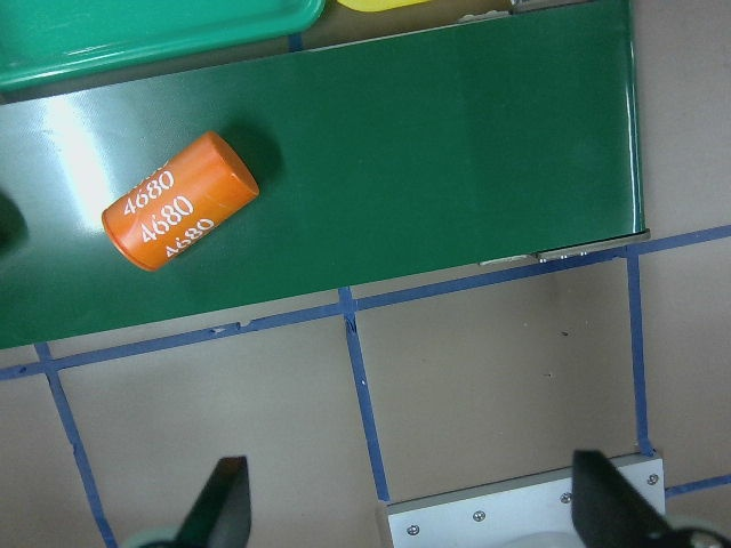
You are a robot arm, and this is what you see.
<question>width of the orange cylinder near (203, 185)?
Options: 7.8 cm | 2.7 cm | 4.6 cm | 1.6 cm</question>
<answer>4.6 cm</answer>
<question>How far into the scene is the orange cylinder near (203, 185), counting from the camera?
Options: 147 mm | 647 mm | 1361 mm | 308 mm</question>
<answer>308 mm</answer>
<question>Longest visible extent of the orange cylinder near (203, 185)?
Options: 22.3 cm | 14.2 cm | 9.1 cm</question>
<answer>9.1 cm</answer>
